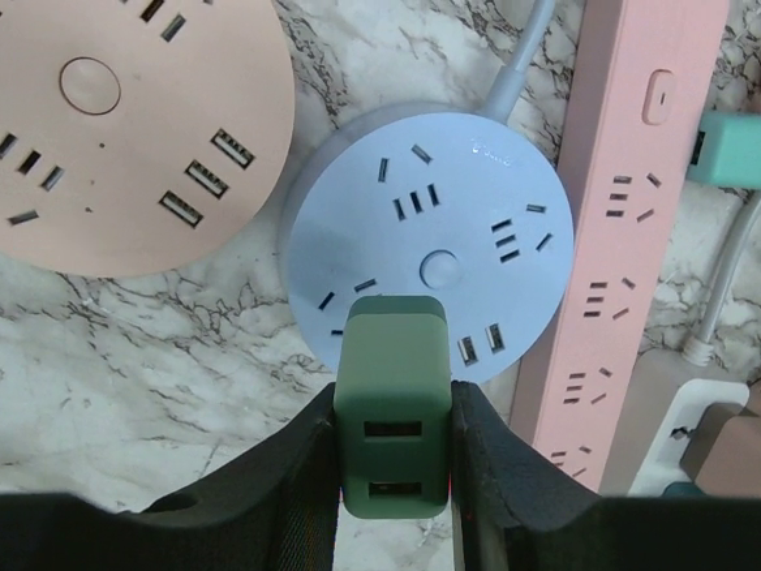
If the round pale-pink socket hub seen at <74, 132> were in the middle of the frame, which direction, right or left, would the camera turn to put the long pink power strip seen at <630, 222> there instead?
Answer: Right
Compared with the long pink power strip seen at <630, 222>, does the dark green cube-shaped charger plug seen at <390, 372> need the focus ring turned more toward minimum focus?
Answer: Yes
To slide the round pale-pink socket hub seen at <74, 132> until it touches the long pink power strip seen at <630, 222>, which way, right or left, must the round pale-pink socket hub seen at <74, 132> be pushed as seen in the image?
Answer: Right
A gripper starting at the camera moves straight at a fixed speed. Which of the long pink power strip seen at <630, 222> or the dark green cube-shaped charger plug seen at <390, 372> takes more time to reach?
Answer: The long pink power strip
